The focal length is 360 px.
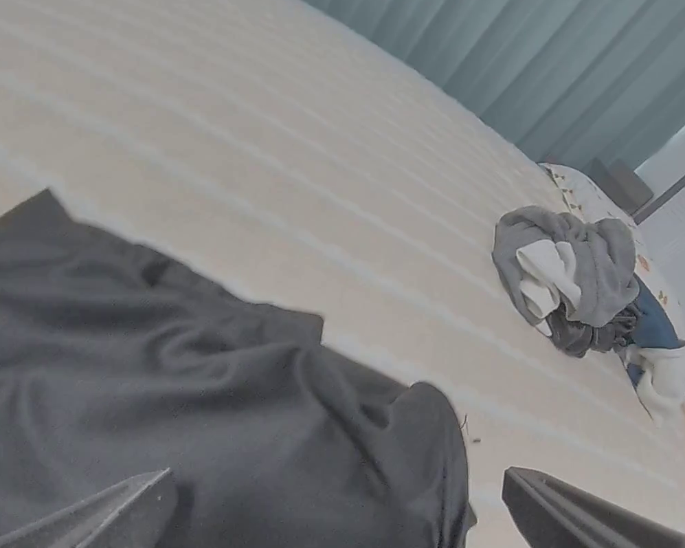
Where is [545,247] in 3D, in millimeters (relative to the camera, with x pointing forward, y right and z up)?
(411, 252, 36)

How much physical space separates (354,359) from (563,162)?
168.2 cm

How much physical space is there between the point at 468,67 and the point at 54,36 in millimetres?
1430

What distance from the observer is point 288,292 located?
0.244m

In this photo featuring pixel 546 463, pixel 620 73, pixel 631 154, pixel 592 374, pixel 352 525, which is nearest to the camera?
pixel 352 525

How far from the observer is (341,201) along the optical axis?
0.346m

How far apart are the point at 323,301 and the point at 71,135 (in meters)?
0.234

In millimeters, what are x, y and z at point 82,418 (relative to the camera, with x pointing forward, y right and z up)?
(120, -108, -58)

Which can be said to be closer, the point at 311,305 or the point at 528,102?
the point at 311,305

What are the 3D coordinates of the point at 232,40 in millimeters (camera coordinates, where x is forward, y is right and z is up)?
(484, -166, 361)

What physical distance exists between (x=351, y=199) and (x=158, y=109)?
0.204m

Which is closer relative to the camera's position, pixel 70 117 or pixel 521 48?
pixel 70 117

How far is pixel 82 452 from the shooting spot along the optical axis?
0.365ft

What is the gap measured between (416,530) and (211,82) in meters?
0.453

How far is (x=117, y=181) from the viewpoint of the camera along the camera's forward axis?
0.733ft

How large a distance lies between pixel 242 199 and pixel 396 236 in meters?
0.156

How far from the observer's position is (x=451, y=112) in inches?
35.76

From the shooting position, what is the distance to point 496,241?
19.04 inches

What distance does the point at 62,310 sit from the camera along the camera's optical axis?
0.476ft

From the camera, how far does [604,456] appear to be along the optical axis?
333 millimetres

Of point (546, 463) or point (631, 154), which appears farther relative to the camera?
point (631, 154)

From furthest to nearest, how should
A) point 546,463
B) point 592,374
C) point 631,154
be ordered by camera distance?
point 631,154
point 592,374
point 546,463

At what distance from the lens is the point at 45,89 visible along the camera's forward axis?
0.238m
